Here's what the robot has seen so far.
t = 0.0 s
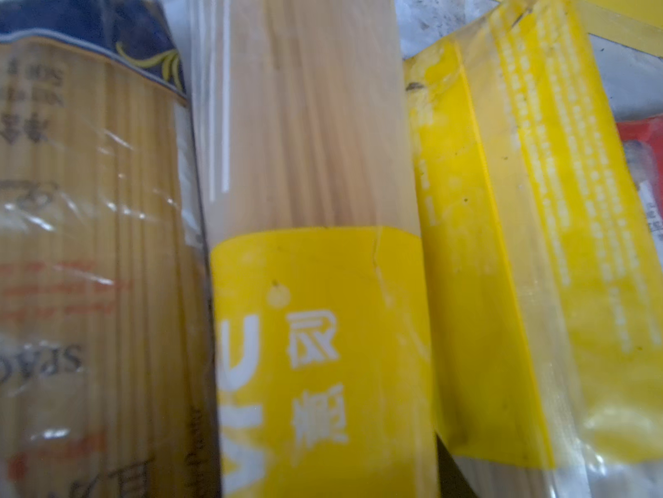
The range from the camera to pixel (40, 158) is 7.8 centimeters.
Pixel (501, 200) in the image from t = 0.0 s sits 8.4 centimeters from the camera.
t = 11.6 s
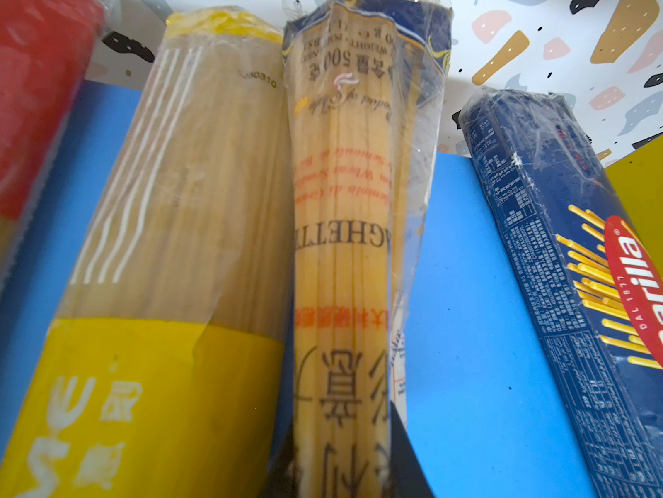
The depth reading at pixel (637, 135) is 33.4 centimeters.
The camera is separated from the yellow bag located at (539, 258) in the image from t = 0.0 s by 7.7 centimeters.
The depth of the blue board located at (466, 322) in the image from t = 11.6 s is 14.9 centimeters.
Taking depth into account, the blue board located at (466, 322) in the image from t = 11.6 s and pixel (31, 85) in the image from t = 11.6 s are 21.7 centimeters apart.
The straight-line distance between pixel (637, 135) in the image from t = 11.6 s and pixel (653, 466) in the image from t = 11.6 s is 40.4 centimeters.
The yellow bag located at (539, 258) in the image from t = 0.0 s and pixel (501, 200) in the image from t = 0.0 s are 2.0 centimeters apart.
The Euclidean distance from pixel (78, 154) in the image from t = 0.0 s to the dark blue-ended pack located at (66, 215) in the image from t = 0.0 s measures 1.6 centimeters.
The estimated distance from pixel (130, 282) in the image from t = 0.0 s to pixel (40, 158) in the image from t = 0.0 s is 3.6 centimeters.
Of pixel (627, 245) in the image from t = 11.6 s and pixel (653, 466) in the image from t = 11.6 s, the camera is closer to pixel (653, 466) in the image from t = 11.6 s.
